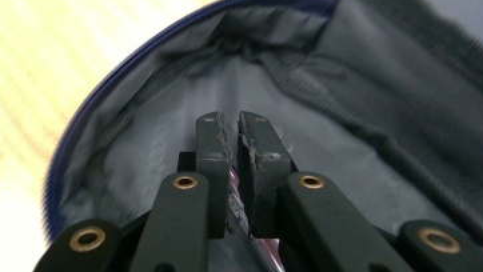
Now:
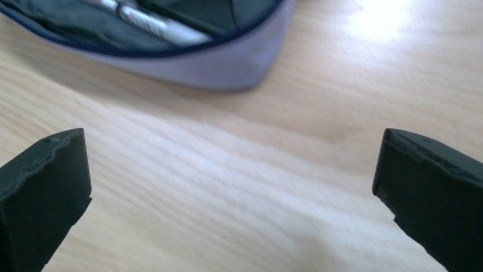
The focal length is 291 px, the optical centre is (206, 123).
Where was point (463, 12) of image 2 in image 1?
out of view
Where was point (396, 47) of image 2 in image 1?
out of view
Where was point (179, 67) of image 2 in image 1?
out of view
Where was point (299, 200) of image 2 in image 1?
out of view
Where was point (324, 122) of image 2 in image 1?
out of view
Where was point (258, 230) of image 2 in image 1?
out of view
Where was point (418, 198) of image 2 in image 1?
on the gripper
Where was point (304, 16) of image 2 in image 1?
out of view
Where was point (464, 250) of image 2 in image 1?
on the gripper
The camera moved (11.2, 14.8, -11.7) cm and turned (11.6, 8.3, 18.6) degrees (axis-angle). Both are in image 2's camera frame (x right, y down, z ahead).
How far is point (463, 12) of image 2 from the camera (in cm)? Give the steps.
Same point in image 1: out of view, so can't triangulate
Depth: about 18.6 cm
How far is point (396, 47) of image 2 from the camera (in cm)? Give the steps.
Same point in image 1: out of view, so can't triangulate
Depth: about 17.7 cm
